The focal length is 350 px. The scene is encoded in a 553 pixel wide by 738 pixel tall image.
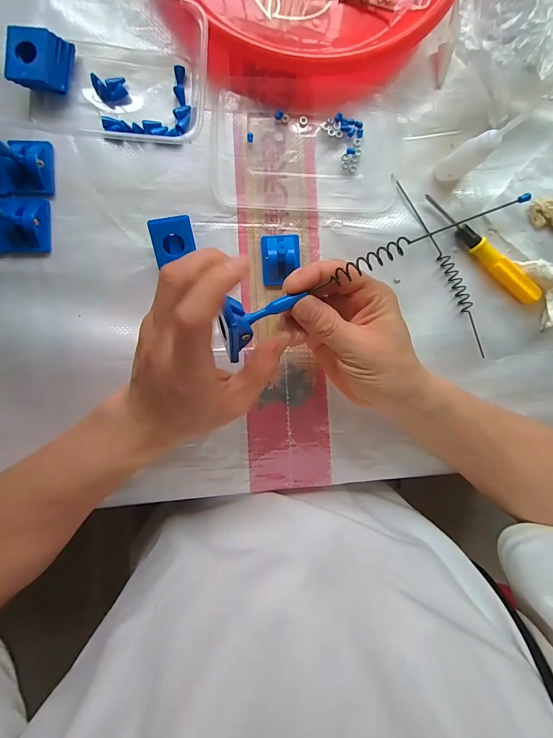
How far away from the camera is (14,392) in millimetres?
298

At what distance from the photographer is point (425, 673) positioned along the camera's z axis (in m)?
0.201

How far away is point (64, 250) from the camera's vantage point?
0.292 m

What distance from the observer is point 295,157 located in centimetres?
29.5

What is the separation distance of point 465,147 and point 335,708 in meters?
0.373

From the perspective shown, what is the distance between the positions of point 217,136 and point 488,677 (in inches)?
15.95

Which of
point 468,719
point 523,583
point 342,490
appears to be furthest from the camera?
point 342,490

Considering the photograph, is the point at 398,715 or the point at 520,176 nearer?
the point at 398,715

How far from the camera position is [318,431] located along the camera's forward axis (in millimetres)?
332

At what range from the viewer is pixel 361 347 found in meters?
0.230

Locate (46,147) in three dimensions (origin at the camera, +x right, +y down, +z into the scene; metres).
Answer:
(-0.195, -0.190, 0.273)

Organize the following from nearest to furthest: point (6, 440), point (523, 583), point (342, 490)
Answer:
point (523, 583) < point (6, 440) < point (342, 490)

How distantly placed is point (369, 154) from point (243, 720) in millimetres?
385

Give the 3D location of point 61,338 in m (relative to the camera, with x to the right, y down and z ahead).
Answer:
(-0.181, -0.031, 0.298)

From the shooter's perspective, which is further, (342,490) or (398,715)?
(342,490)

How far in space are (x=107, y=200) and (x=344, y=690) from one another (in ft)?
1.180

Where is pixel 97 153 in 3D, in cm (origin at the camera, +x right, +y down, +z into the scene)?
(-15.7, -19.1, 28.2)

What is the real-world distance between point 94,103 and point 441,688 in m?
0.459

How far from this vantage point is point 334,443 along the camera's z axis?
1.095 feet

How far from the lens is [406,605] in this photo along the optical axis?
23.0cm

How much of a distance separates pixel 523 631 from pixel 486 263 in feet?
0.907

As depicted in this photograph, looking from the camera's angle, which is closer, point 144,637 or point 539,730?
point 539,730

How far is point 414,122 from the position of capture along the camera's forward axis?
0.302m
